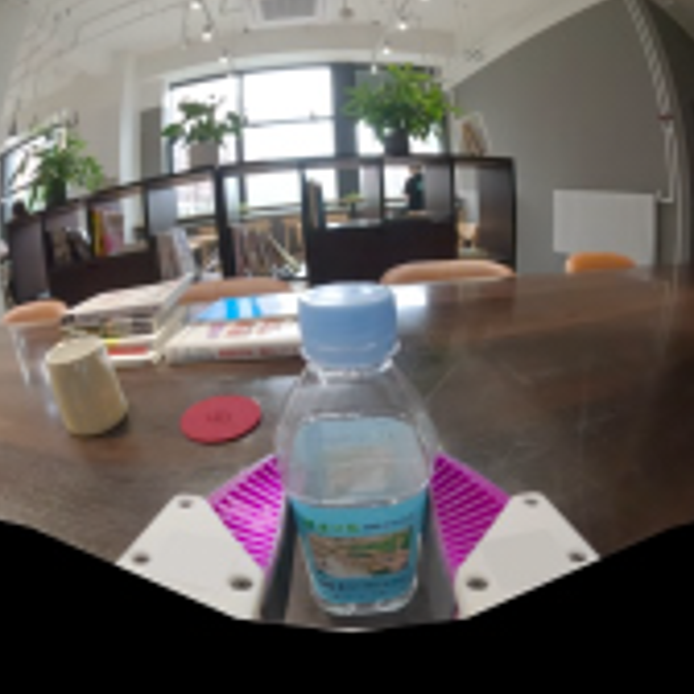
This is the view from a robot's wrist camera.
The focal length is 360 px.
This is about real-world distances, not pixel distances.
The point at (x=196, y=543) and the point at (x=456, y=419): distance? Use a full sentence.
The estimated distance from the point at (x=456, y=419) to the point at (x=196, y=543) is 0.29 metres.
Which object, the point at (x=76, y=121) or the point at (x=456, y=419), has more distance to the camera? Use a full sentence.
Of the point at (x=76, y=121) and the point at (x=456, y=419), the more remote from the camera is the point at (x=76, y=121).
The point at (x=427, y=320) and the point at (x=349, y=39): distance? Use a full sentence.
Measured point to point, the point at (x=427, y=320) and the point at (x=349, y=39) are 6.14 metres apart.
